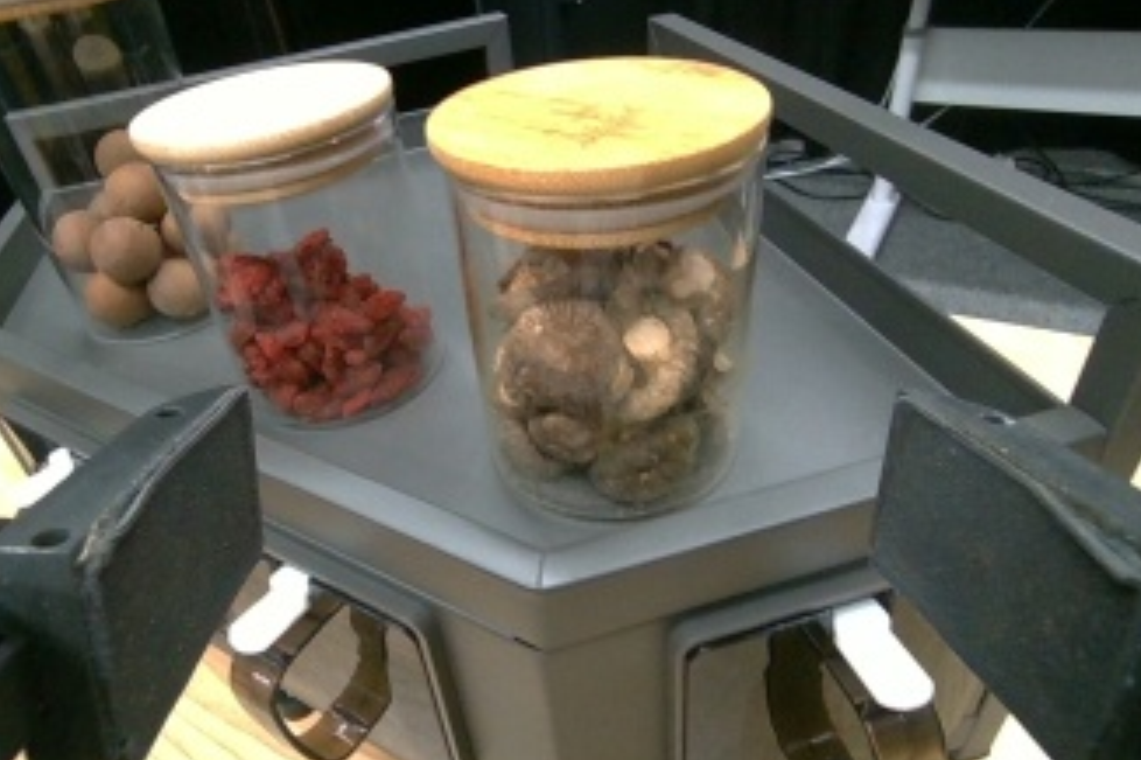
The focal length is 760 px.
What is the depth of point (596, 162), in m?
0.13
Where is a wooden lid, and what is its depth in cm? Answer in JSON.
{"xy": [631, 124], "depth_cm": 13.9}
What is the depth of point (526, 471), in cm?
18.0
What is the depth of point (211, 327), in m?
0.28
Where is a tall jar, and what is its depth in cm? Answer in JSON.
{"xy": [43, 22], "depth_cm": 21.3}
